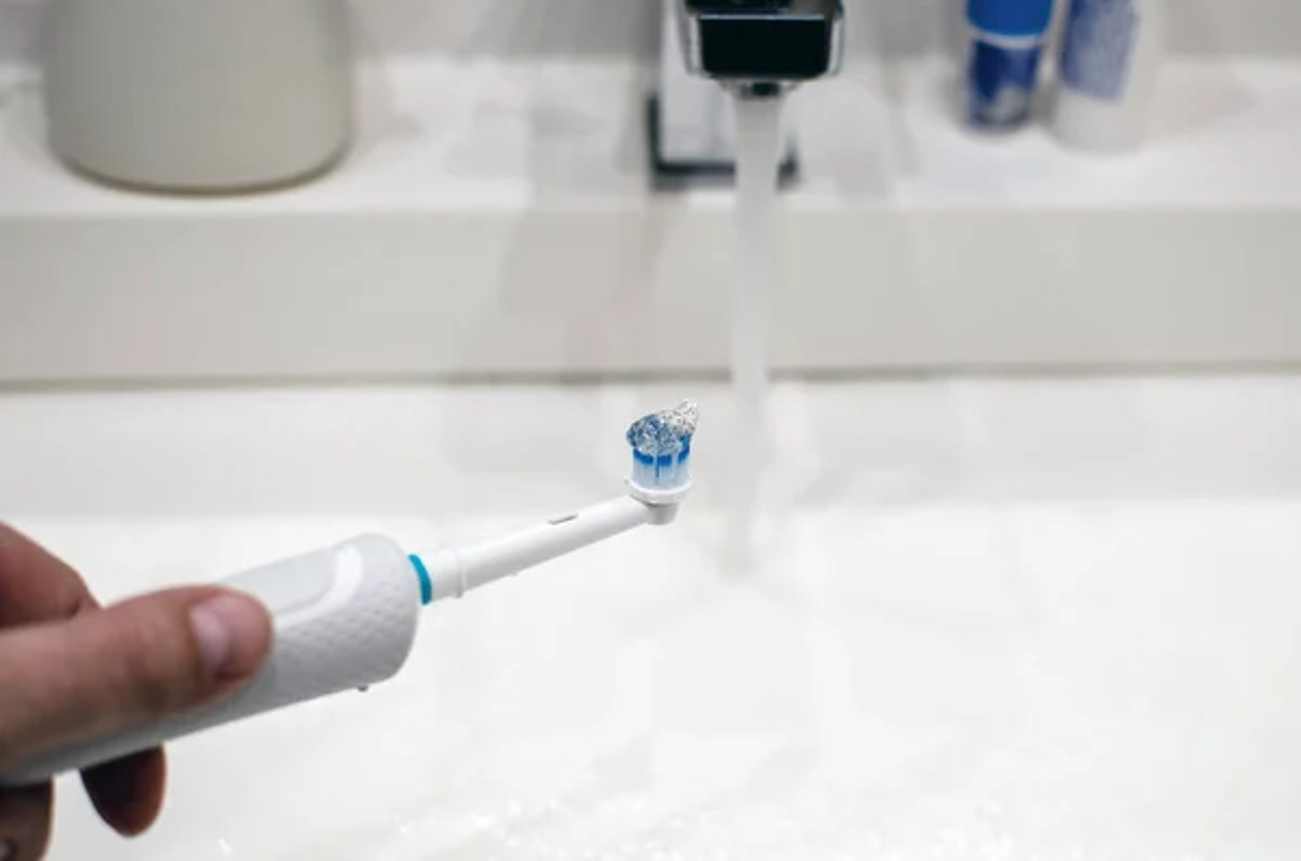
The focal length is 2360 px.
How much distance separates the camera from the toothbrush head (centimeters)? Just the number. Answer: 54.5
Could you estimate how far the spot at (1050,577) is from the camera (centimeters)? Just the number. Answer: 65.5
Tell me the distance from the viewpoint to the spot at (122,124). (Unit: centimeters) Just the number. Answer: 66.3
